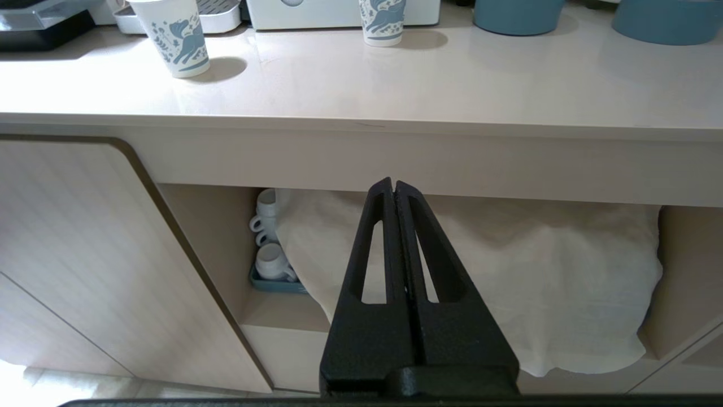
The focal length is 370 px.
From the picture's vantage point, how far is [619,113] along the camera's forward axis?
1.165ft

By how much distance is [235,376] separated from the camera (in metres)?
0.921

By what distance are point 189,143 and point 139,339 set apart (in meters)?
0.637

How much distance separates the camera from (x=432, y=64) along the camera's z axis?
450 millimetres

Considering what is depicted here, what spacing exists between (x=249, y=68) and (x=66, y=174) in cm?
27.1

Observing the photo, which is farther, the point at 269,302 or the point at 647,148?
the point at 269,302

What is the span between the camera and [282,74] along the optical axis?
44.6 centimetres

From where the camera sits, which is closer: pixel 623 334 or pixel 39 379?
pixel 623 334

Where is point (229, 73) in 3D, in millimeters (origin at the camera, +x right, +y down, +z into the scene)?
(-164, -166, 456)

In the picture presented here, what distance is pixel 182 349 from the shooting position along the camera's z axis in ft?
2.770

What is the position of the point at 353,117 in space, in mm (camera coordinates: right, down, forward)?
(-8, -90, 369)

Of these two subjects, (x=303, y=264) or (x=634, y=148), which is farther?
(x=303, y=264)

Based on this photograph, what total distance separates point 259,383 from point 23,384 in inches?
30.11

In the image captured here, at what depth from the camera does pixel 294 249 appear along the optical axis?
2.339 ft

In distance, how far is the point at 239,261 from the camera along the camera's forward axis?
0.739m

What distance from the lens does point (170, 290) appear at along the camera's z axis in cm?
64.8

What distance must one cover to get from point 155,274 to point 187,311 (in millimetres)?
118

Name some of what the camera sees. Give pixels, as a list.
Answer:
- white cloth (480, 282)
